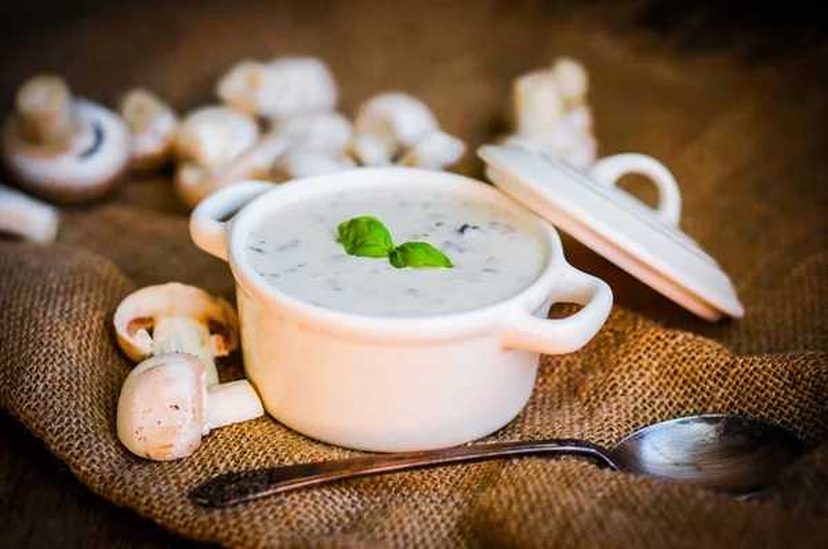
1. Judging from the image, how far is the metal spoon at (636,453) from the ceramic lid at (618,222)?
~7.8 cm.
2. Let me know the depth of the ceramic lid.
~45.3 cm.
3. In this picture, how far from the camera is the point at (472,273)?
~43.4 cm.
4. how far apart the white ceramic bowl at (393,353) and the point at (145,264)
~18.8 cm.
